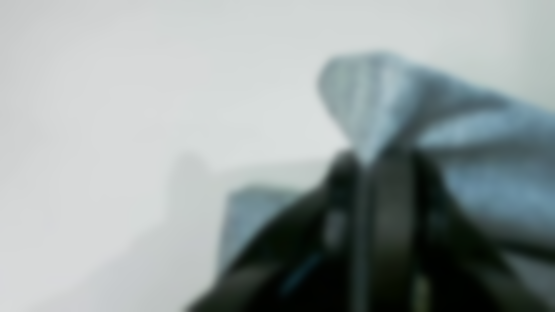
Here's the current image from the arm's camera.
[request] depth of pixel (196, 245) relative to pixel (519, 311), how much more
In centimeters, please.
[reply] 14.4 centimetres
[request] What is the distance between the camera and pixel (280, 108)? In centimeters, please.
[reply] 22.2 centimetres
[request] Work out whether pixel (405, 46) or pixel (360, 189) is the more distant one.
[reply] Pixel (405, 46)
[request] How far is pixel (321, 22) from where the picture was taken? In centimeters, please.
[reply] 23.1 centimetres
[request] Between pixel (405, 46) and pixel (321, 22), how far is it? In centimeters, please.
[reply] 4.3 centimetres
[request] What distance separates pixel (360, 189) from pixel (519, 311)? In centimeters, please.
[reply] 4.5 centimetres
